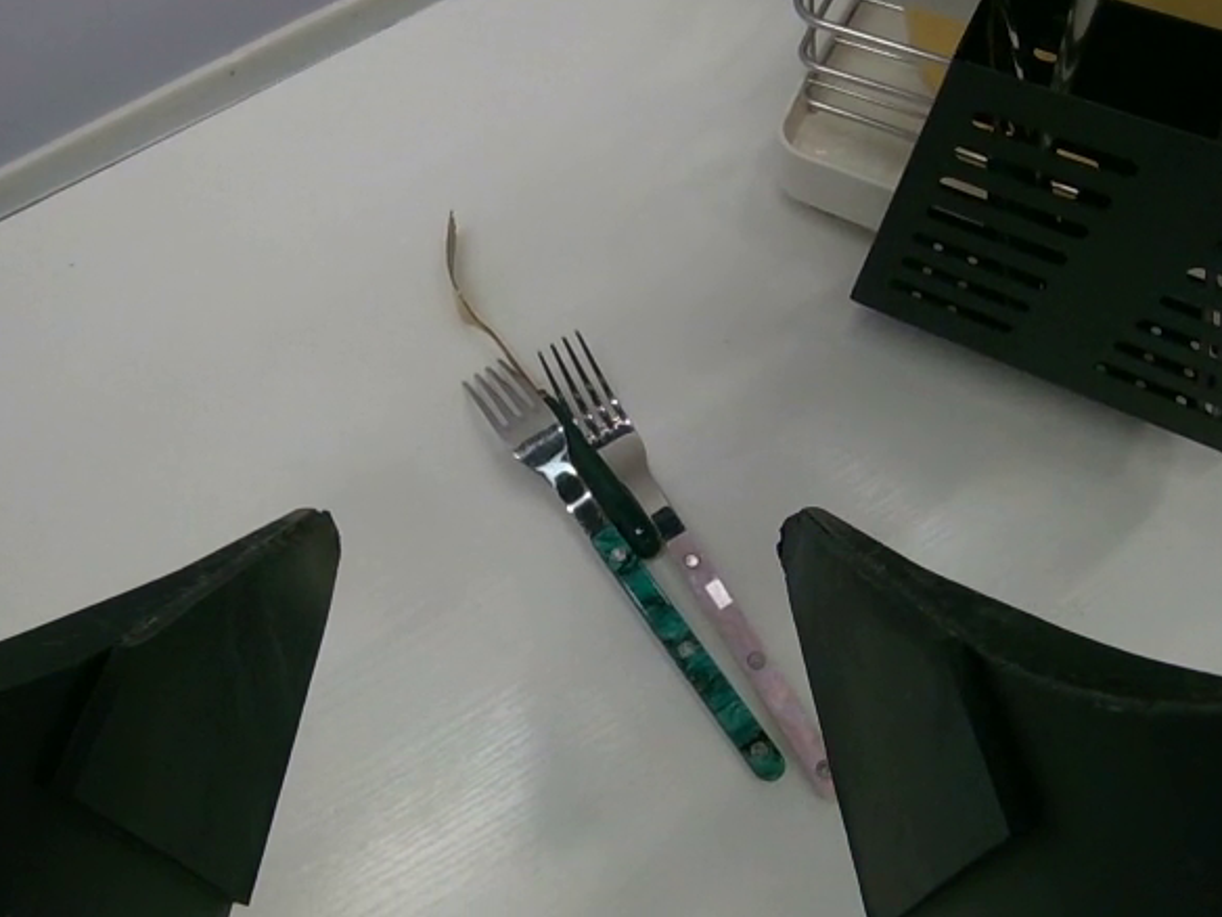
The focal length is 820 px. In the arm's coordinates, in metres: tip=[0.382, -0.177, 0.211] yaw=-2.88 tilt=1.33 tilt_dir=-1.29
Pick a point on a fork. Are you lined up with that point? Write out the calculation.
Fork: at (507, 398)
Going straight down, the gripper lands at: (616, 680)
Offset right in the image ≈ -0.046 m
Offset up in the image ≈ 0.121 m
Image right, in the arm's axes = (cos(yaw), sin(yaw)) = (cos(-2.88), sin(-2.88)) = (-0.966, -0.259)
Image up, in the arm's axes = (-sin(yaw), cos(yaw)) = (0.259, -0.966)
Move = offset right · image right + offset up · image up = -0.046 · (-0.966, -0.259) + 0.121 · (0.259, -0.966) = (0.076, -0.105) m
New position = tip + move = (0.382, -0.177) + (0.076, -0.105) = (0.458, -0.282) m
Length of the move = √(0.076² + (-0.105)²) = 0.130 m
Lined up (within 0.02 m)? 0.130 ≥ 0.02, so no
